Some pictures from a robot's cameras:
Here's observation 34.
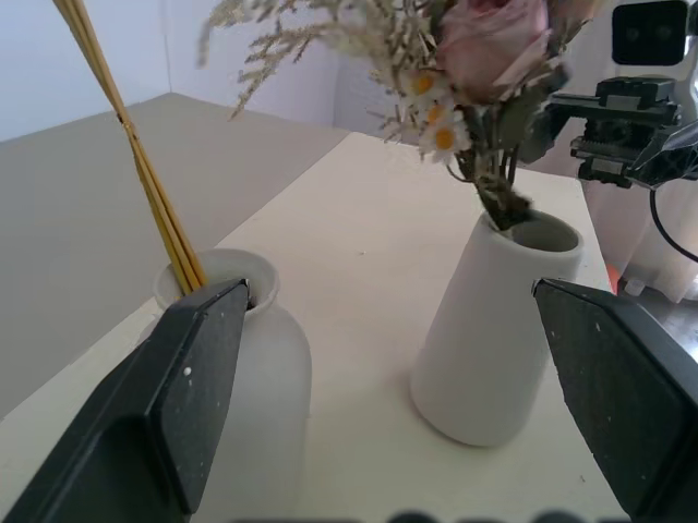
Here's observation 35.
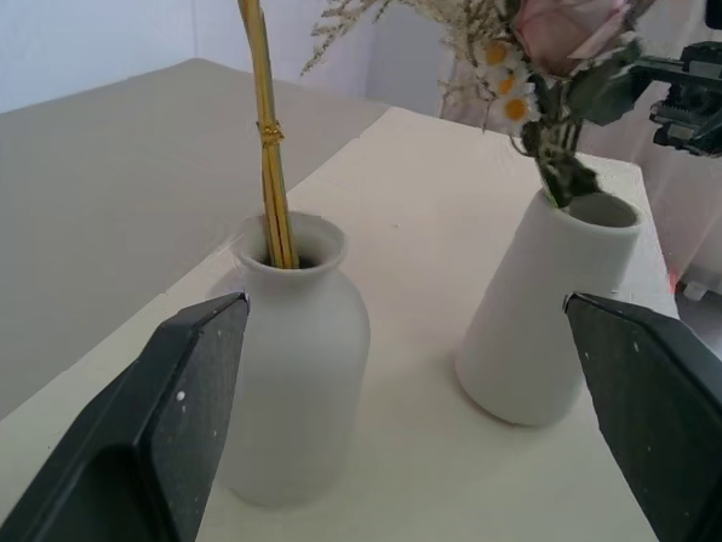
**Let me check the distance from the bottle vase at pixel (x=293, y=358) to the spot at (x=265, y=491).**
Close to 8.8 centimeters.

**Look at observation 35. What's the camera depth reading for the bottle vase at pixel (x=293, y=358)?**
Somewhere near 18.4 centimeters.

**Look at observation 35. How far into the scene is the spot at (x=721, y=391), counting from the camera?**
The camera is 6.3 centimeters from the spot at (x=721, y=391).

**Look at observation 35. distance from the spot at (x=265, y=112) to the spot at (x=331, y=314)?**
roughly 8.1 centimeters

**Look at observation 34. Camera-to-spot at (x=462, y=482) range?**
The spot at (x=462, y=482) sits about 25.6 centimeters away.

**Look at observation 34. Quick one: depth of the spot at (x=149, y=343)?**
I'd estimate 6.8 centimeters.

